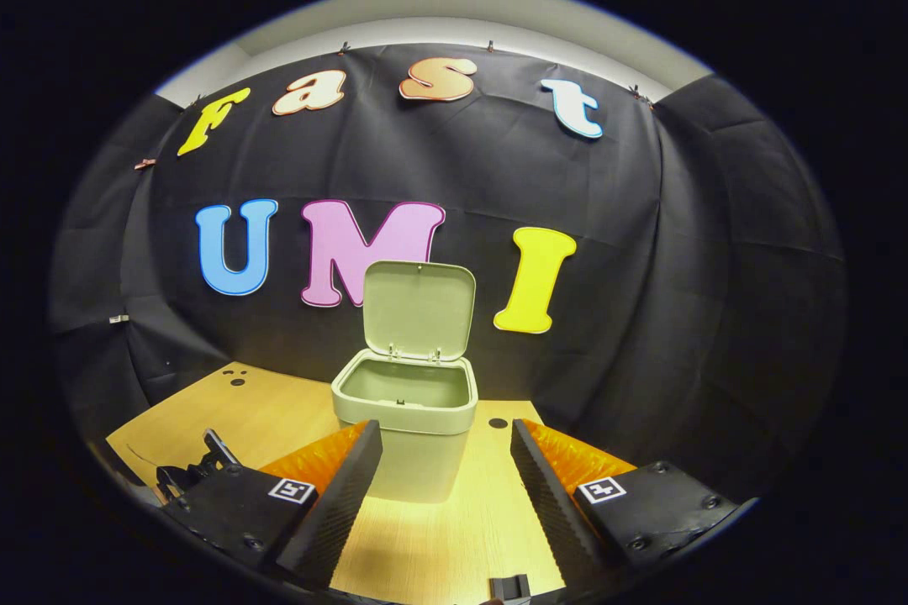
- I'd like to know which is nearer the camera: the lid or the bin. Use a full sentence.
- From the camera's viewpoint, the closer of the lid and the bin is the lid.
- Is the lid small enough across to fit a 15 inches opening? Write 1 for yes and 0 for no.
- 1
